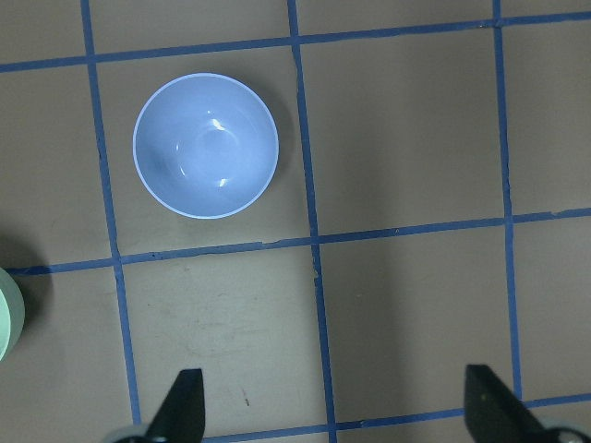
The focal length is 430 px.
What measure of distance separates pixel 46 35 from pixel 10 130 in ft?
0.39

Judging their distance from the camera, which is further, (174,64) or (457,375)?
(457,375)

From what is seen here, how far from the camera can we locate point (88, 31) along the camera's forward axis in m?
0.50

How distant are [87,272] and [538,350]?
1.899ft

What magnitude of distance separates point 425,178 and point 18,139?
48.6cm

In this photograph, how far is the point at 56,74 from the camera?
50.0 centimetres

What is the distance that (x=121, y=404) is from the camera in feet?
1.78

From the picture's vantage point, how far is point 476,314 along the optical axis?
1.794ft

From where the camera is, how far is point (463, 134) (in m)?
0.51

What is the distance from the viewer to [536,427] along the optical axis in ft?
0.35

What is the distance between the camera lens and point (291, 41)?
0.50 m

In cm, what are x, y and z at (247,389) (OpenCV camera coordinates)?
(-6.9, 21.3, 54.4)

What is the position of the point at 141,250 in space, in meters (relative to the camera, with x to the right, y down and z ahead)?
(-0.196, 0.037, 0.526)

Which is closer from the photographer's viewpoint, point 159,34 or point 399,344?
point 159,34

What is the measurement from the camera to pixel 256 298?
534 millimetres

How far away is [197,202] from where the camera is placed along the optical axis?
18.93 inches

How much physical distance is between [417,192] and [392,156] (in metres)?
0.05

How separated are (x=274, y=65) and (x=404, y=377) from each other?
0.42 metres

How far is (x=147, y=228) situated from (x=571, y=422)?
23.62 inches

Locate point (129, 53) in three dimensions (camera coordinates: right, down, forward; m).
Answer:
(-0.201, -0.193, 0.500)

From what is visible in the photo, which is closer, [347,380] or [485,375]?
[485,375]
